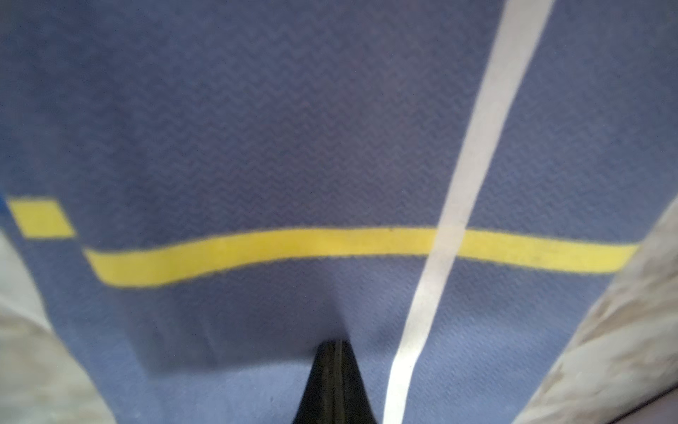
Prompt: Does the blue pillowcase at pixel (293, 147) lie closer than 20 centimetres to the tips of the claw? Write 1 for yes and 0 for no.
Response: 1

